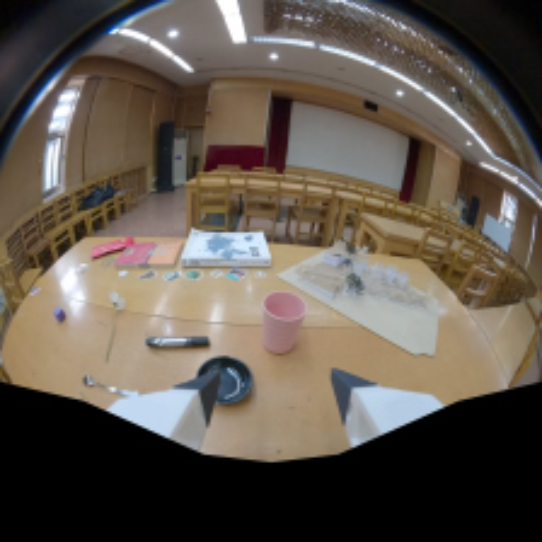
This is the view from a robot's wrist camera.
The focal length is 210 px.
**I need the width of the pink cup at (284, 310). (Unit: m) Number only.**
0.062

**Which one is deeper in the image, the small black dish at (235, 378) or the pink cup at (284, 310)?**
pink cup

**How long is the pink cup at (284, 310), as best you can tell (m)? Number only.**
0.113

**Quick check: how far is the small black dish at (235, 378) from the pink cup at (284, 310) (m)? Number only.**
0.165

